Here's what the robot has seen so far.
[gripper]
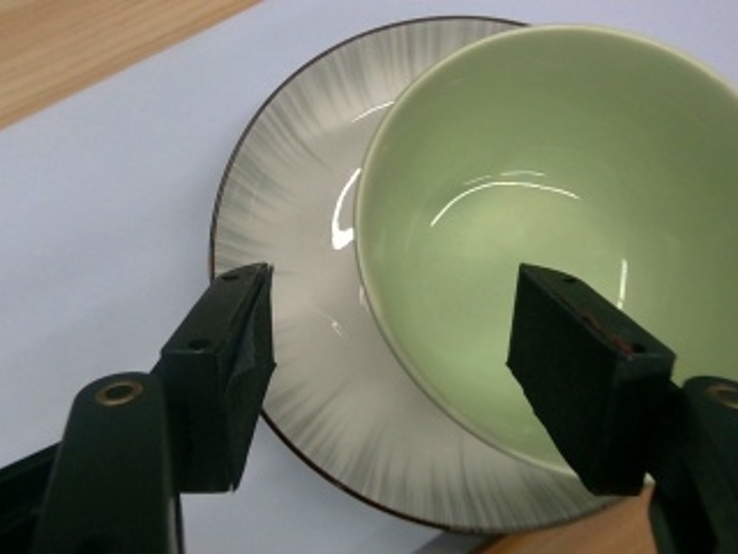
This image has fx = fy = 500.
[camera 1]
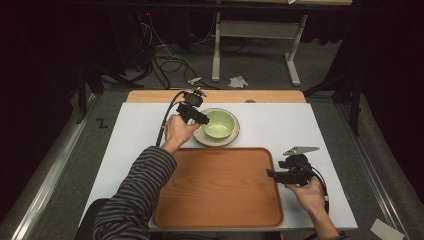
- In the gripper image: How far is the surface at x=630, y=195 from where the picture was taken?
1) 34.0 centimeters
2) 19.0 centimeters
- 2) 19.0 centimeters
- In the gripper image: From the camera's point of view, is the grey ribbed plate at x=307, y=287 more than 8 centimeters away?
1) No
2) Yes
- 2) Yes
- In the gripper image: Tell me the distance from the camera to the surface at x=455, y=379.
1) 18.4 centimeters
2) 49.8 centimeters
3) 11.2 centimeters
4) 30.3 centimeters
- 1) 18.4 centimeters
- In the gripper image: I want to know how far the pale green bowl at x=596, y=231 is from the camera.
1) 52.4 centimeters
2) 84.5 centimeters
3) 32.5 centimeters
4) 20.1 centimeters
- 4) 20.1 centimeters
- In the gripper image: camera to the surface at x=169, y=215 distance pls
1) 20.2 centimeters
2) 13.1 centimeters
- 1) 20.2 centimeters
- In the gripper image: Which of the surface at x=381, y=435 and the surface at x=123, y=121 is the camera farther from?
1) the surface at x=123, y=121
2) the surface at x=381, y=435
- 1) the surface at x=123, y=121
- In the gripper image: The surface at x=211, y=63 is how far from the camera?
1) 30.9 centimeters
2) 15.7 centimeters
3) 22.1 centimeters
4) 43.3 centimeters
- 3) 22.1 centimeters
